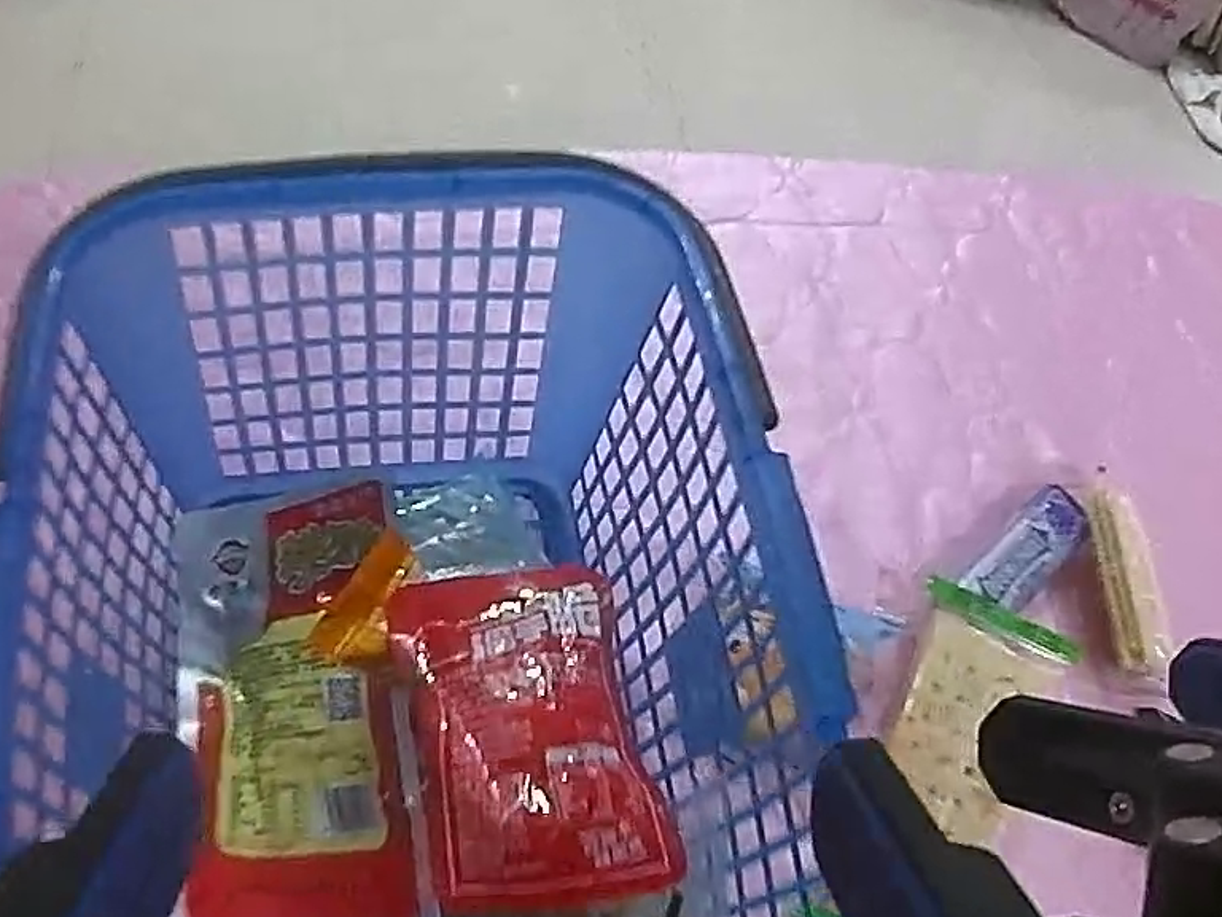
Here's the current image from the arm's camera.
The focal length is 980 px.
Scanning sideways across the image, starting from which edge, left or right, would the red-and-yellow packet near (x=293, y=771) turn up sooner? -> left
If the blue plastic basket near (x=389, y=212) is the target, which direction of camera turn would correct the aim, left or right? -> left
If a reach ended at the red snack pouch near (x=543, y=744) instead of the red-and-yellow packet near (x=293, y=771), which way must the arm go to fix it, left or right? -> left
